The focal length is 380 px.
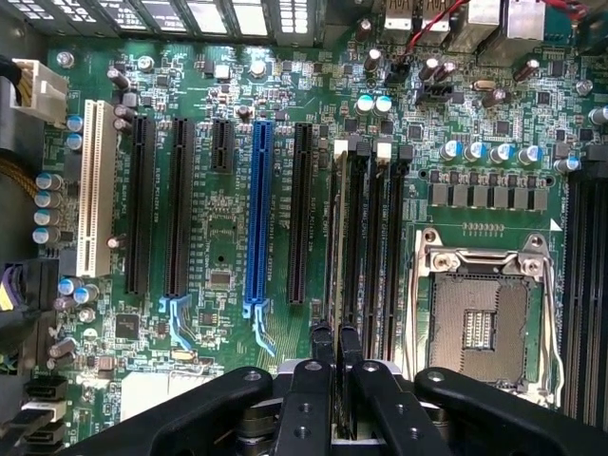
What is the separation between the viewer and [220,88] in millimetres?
194

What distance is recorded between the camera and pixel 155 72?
0.19 meters

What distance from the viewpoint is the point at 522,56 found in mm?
192

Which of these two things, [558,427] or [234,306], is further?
[234,306]

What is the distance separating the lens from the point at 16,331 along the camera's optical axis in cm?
13.7

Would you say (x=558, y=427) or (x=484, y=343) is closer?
(x=558, y=427)

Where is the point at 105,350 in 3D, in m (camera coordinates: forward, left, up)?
(0.194, 0.103, -0.062)

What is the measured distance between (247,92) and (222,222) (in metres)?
0.07

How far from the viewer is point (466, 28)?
171mm

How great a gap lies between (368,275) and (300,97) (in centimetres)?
9.8

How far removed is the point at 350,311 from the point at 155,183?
120 millimetres

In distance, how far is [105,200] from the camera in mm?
185

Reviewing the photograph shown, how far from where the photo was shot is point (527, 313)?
0.19 m

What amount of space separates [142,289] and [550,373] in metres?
0.21

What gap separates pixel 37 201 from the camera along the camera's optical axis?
7.25 inches

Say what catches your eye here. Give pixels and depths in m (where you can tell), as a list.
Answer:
- ram (334, 304)
- CPU socket (479, 317): 0.192 m

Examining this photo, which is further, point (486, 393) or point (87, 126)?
point (87, 126)

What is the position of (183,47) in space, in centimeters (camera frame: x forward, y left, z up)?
(19.3, 6.2, 9.6)
